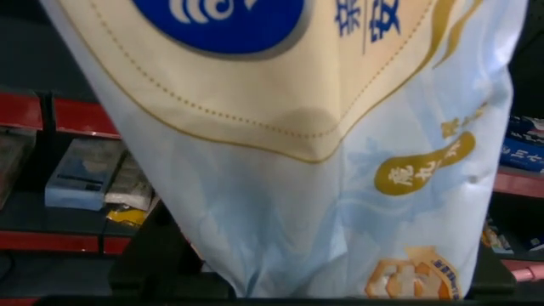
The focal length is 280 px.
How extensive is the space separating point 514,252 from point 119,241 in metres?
1.237

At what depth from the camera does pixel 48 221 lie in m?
0.628

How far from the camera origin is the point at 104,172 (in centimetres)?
69.0

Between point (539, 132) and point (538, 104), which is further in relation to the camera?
point (538, 104)

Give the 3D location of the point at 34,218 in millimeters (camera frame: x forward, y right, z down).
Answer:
(625, -531, 143)

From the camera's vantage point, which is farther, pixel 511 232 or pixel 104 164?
pixel 511 232

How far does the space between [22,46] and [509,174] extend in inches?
31.71

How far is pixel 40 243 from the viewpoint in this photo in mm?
622

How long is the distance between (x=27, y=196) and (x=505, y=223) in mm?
1473

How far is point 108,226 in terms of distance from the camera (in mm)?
659

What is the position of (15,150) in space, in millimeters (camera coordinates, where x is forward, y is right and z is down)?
(659, -605, -11)

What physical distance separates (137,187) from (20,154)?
28.1cm

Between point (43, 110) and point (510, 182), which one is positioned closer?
point (43, 110)

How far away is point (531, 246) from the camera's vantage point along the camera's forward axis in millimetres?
961

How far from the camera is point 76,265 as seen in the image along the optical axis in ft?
3.008

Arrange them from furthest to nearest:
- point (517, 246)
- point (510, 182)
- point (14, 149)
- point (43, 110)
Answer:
point (517, 246) → point (14, 149) → point (510, 182) → point (43, 110)

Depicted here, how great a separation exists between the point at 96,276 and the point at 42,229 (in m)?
0.390

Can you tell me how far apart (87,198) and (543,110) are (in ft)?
4.146

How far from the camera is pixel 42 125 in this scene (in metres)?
0.338

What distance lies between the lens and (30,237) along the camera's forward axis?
24.08 inches

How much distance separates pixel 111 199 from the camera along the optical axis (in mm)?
663

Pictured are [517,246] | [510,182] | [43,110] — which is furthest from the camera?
[517,246]

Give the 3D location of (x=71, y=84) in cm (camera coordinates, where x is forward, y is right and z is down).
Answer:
(34.1, -24.5, -8.6)
